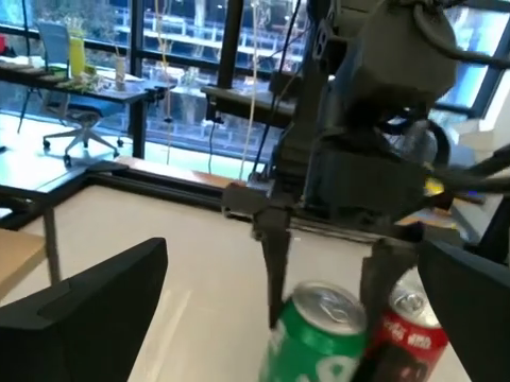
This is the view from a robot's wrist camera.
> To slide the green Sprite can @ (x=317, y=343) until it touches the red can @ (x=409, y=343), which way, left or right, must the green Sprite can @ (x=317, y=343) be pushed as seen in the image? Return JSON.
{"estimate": "right"}
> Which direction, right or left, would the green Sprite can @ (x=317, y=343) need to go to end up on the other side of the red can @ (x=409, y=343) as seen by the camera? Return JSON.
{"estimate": "right"}
